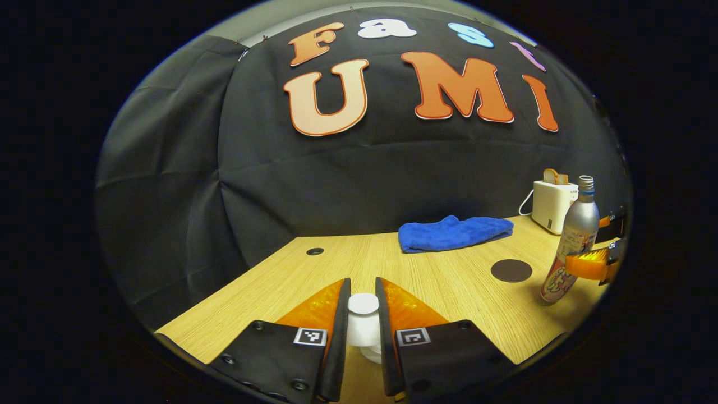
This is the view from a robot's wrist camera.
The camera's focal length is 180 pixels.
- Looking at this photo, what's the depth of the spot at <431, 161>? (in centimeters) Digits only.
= 51.8
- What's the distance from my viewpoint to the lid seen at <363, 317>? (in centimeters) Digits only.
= 9.4
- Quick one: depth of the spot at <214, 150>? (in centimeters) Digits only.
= 52.4
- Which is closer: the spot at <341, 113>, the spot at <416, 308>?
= spot at <416, 308>
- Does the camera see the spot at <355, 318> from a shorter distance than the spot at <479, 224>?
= yes
